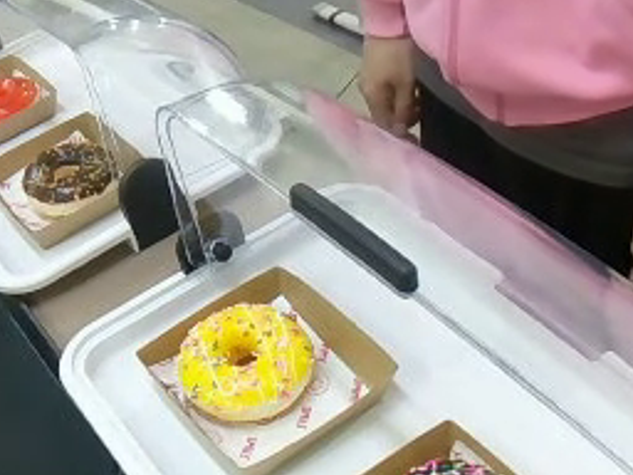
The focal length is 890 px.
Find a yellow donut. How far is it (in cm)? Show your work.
Position in the image: (243, 367)
Edge pixels: (179, 363), (312, 363)
Size in the image = 312 − 179 = 133 px
True size ≈ 9.2 cm
Distance = focal length × true size ÷ size in the image = 890 × 9.2 ÷ 133 = 61.6 cm
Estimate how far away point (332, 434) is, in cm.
57.7
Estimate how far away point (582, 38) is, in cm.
57.1
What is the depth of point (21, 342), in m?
0.722
